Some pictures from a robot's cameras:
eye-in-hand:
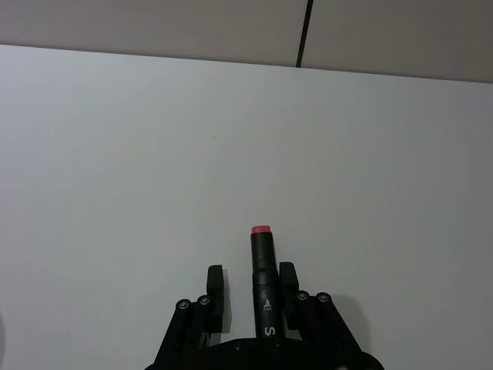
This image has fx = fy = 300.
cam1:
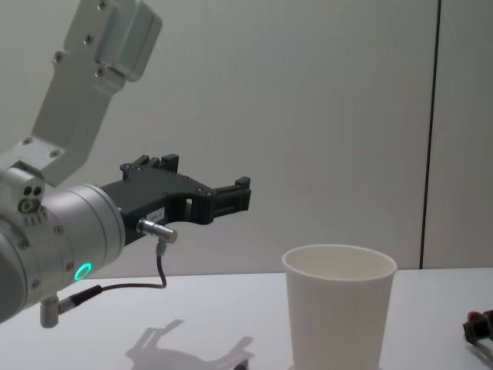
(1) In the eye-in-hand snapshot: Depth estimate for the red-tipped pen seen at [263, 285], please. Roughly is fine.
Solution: 0.16 meters
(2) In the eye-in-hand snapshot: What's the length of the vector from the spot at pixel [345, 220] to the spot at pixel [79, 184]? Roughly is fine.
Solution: 0.19 meters
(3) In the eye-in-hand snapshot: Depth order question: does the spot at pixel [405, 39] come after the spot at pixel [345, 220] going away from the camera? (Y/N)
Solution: Y
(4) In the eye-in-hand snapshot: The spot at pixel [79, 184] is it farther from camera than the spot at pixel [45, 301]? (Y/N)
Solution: Y
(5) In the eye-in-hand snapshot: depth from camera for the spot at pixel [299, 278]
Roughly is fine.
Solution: 0.19 meters
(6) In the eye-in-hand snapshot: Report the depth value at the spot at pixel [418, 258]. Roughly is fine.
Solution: 0.19 meters
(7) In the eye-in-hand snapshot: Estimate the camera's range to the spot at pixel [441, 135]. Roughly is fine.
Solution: 0.24 meters
